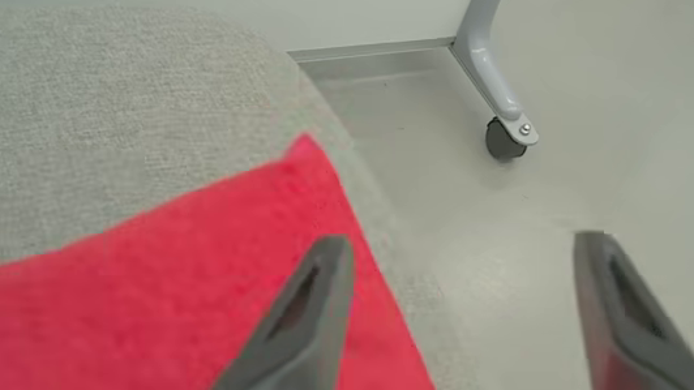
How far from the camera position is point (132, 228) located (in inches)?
9.73

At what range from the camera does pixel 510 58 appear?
3.443 feet

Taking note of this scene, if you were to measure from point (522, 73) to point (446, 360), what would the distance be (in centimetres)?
83.0

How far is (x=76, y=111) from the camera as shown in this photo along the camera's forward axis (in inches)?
11.95

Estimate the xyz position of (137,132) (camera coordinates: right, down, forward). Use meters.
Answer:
(-0.093, -0.028, 0.304)

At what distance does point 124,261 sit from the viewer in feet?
0.754

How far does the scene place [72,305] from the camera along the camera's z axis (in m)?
0.213

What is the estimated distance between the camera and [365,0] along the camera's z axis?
79.7 centimetres

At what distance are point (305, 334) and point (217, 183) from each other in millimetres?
202

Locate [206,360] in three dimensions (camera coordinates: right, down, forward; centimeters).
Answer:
(-4.3, 5.1, 20.7)

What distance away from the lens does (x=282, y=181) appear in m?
0.288

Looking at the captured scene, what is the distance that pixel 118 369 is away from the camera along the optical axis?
20.1 centimetres

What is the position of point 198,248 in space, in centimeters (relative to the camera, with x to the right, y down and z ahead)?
(-5.3, 1.9, 24.3)

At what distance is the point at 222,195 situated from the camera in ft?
0.894
